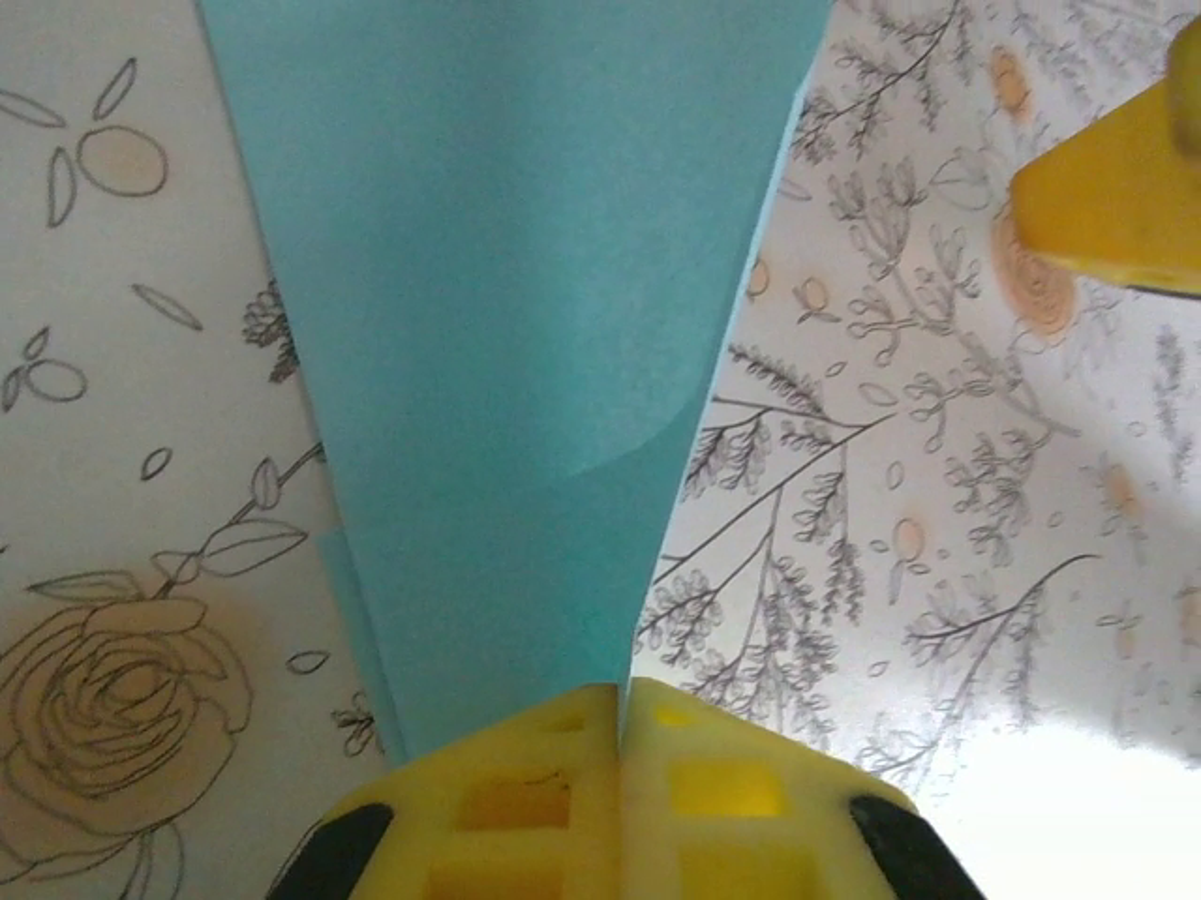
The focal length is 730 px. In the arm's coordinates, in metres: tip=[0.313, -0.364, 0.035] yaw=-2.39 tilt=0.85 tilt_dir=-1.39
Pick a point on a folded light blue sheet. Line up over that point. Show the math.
Folded light blue sheet: pixel (528, 338)
Where the gripper would land: (562, 706)
Gap right in the image ~ -0.008 m
Gap up in the image ~ 0.054 m
Image right, in the arm's axes = (cos(yaw), sin(yaw)) = (cos(-2.39), sin(-2.39)) = (-0.731, -0.683)
Image up, in the arm's axes = (-sin(yaw), cos(yaw)) = (0.683, -0.731)
Move = gap right * image right + gap up * image up = -0.008 * (-0.731, -0.683) + 0.054 * (0.683, -0.731) = (0.043, -0.034) m
Target = tip + move = (0.313, -0.364) + (0.043, -0.034) = (0.356, -0.398) m
Length of the move = sqrt(0.043**2 + (-0.034)**2) = 0.055 m
Already lined up (within 0.02 m)? 0.055 >= 0.02, so no
